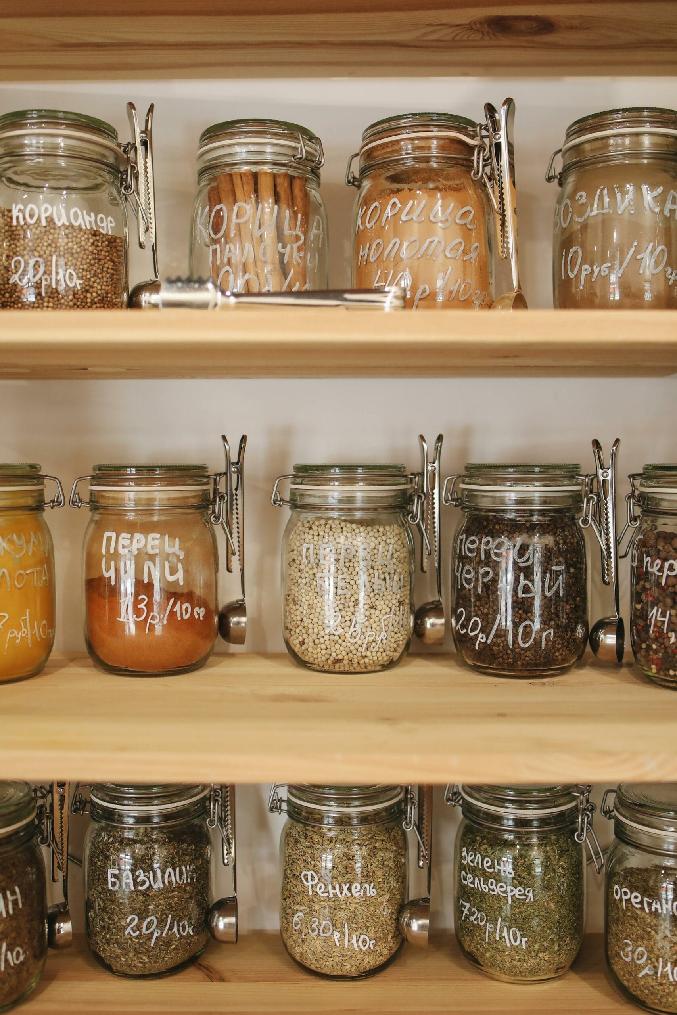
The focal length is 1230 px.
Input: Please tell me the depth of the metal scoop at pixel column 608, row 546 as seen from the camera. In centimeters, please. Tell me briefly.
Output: 100.5 centimetres from the camera.
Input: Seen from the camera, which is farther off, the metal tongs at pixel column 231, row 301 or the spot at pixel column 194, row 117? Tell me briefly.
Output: The spot at pixel column 194, row 117 is further away.
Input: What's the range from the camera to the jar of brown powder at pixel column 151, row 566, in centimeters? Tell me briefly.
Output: The depth is 95.5 centimetres.
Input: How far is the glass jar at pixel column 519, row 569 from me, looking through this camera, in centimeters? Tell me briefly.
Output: I'd say 94.9 centimetres.
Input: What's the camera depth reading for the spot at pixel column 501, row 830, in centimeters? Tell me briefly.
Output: It's about 95.8 centimetres away.
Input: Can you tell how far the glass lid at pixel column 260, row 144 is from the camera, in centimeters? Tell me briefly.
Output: Estimated at 94.0 centimetres.
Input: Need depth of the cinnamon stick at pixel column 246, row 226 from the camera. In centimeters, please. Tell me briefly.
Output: Roughly 92.5 centimetres.
